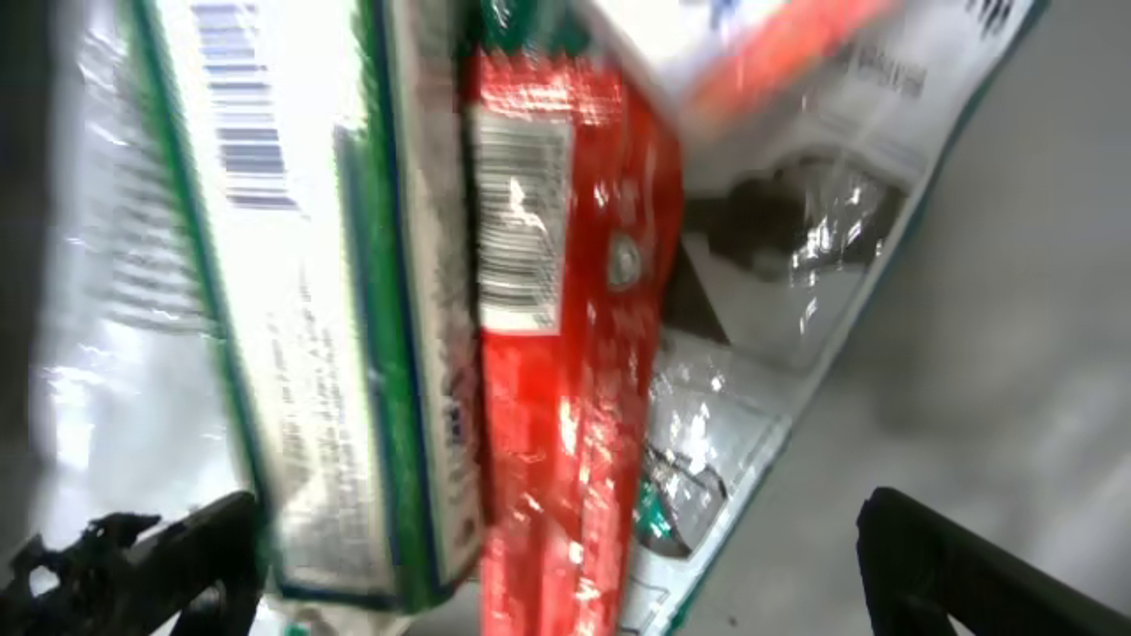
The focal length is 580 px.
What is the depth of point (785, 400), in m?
0.105
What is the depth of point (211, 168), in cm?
7.3
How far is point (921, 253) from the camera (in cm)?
9.8
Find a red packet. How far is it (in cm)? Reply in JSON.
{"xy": [578, 179], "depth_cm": 7.8}
